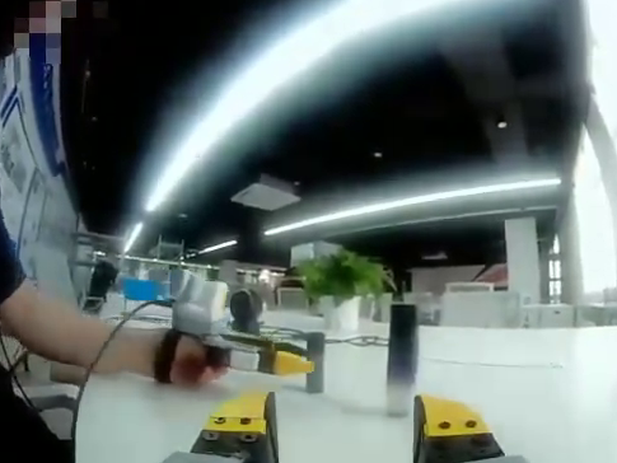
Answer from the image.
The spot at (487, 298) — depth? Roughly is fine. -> Somewhere near 118 centimeters.
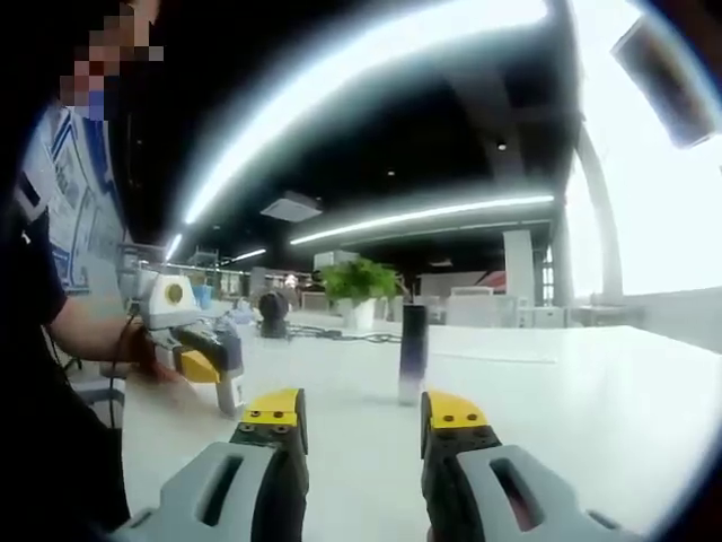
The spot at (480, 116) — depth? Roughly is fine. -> Somewhere near 180 centimeters.
